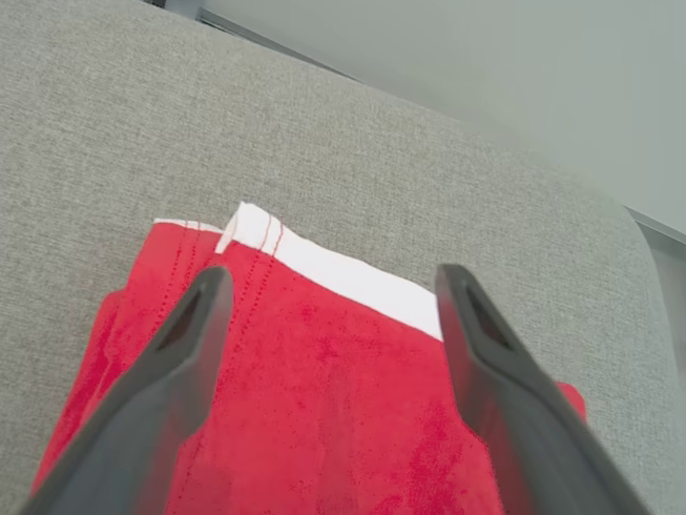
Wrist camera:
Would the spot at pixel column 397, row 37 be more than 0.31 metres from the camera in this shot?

yes

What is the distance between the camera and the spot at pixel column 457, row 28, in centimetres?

About 63.2 centimetres.

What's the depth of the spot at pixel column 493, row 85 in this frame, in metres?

It's about 0.702 metres away.

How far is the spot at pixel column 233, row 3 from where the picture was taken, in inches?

The spot at pixel column 233, row 3 sits about 25.0 inches away.

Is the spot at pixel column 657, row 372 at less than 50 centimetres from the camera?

yes

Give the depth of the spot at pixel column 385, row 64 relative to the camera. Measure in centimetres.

Maybe 69.3 centimetres.

